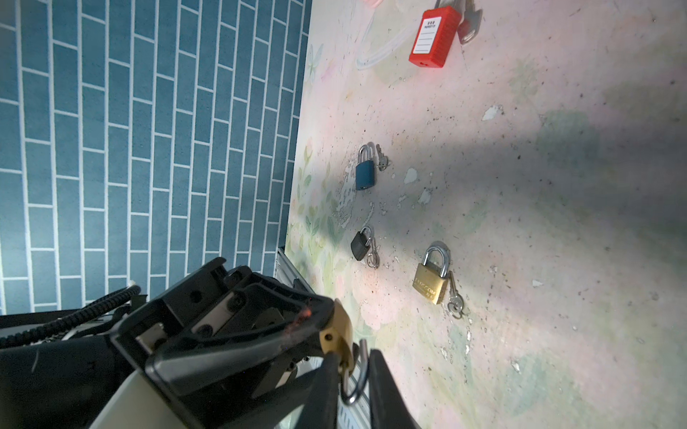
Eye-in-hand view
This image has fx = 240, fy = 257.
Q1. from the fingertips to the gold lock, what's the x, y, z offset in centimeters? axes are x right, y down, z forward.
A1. (8.4, 0.3, 15.3)

